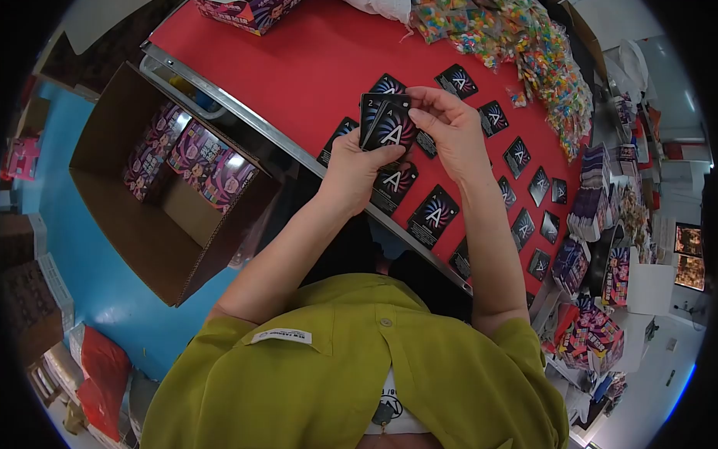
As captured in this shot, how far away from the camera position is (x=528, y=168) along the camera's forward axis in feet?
1.336

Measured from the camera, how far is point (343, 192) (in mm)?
250

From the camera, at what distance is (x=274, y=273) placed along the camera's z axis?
9.93 inches

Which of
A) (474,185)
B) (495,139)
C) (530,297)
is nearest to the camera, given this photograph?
(474,185)

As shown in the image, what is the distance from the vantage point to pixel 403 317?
24.2 cm

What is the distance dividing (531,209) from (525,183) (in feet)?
0.200

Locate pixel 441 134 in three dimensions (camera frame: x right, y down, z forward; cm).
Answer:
(8.8, -9.8, 23.2)

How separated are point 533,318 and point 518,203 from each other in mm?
307

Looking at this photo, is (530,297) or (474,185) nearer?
(474,185)

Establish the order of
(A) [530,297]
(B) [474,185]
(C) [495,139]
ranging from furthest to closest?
(A) [530,297] > (C) [495,139] > (B) [474,185]

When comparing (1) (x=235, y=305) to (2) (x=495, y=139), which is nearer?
(1) (x=235, y=305)

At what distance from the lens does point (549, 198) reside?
0.432 metres

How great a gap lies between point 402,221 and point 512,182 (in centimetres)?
25.8

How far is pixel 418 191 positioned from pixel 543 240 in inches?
14.09

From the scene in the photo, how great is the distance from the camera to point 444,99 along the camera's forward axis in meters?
0.227

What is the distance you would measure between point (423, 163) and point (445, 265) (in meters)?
0.172

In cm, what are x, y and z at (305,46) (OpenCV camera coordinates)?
(-9.0, -30.1, 31.2)

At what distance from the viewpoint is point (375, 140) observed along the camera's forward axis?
26.4cm

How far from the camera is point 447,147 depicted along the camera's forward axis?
0.759 feet

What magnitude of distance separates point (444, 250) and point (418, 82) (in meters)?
0.293

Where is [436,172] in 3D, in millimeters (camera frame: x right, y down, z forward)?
(124, -84, 363)

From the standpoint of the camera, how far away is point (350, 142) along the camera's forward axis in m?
0.255
